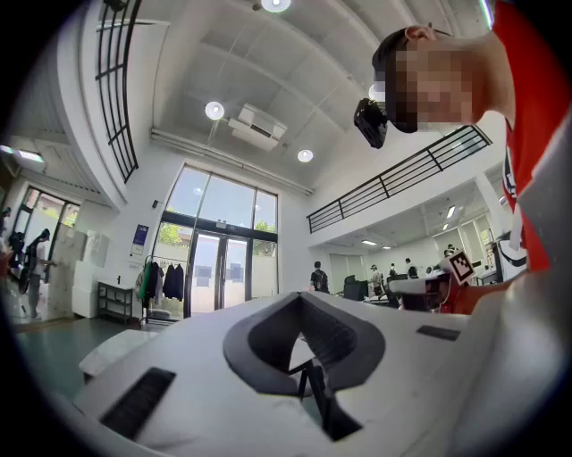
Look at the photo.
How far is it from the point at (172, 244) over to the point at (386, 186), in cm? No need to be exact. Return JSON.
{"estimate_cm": 538}

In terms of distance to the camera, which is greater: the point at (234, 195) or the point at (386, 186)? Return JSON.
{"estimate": "point at (234, 195)"}

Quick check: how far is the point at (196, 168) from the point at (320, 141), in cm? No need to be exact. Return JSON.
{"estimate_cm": 414}

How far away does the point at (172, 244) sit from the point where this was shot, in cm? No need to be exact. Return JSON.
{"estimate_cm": 251}

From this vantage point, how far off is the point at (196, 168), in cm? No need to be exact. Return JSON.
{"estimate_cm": 336}

